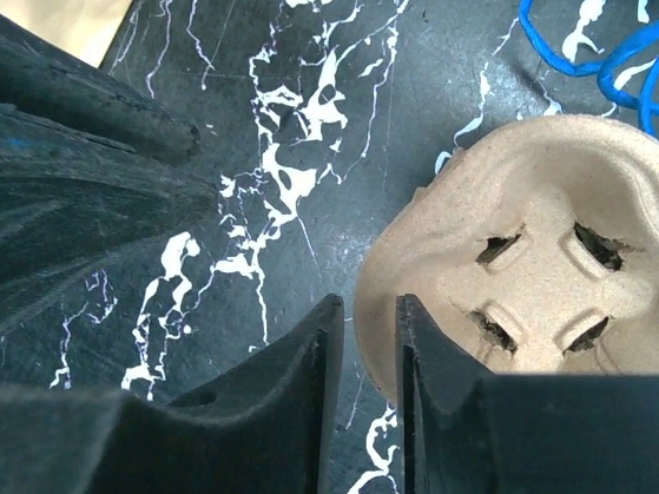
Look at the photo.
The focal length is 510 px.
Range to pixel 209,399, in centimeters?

Roughly 7.5 centimeters.

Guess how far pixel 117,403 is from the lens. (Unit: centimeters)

Roughly 4.0 centimeters.

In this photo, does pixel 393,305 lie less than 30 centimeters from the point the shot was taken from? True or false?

True.

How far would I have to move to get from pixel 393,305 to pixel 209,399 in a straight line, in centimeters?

Roughly 8.6 centimeters.

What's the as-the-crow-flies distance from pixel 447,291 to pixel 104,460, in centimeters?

Roughly 15.8 centimeters.

